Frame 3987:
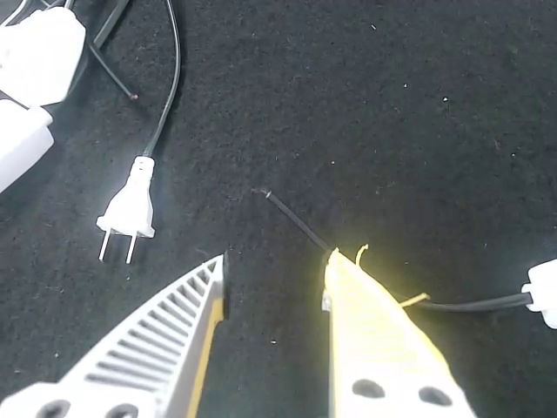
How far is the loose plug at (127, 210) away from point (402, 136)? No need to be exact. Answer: 15 centimeters.
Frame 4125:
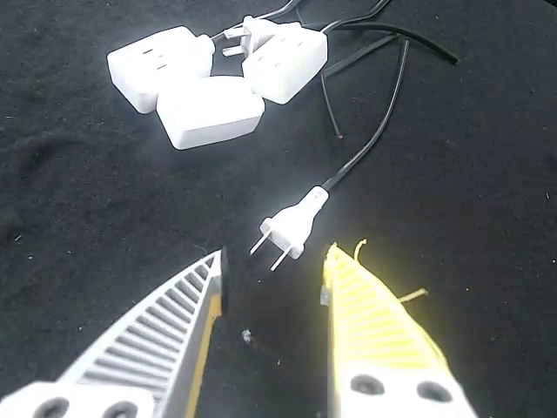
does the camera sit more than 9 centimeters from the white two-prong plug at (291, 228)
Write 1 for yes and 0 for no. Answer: 1
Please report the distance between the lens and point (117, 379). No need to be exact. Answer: 8 centimeters.
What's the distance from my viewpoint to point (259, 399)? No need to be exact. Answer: 17 centimeters.
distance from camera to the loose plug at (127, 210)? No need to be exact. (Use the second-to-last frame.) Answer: 18 centimeters.
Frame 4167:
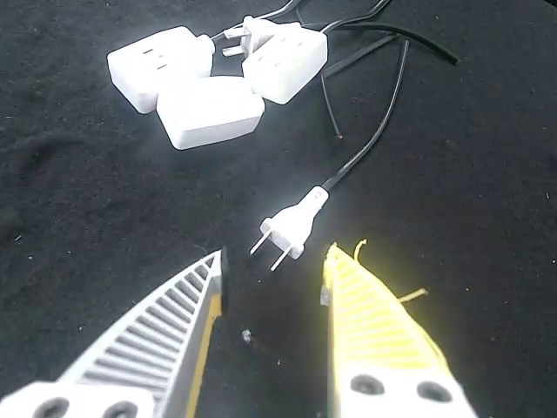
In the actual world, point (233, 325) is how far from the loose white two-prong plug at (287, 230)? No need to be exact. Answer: 5 centimeters.
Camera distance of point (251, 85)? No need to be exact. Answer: 22 centimeters.
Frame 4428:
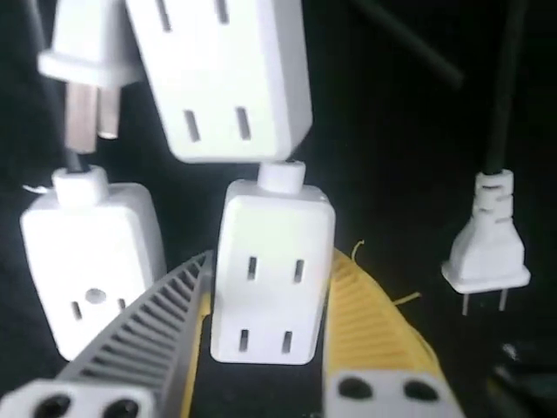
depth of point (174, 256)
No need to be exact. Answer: 12 centimeters.
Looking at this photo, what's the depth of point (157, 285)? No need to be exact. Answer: 10 centimeters.
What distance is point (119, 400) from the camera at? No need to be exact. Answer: 7 centimeters.
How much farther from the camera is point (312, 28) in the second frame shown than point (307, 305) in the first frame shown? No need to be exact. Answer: 9 centimeters.
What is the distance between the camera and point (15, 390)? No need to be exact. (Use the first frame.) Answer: 16 centimeters.
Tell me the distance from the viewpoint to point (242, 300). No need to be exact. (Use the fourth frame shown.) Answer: 11 centimeters.
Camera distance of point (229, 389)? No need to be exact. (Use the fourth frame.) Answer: 15 centimeters.
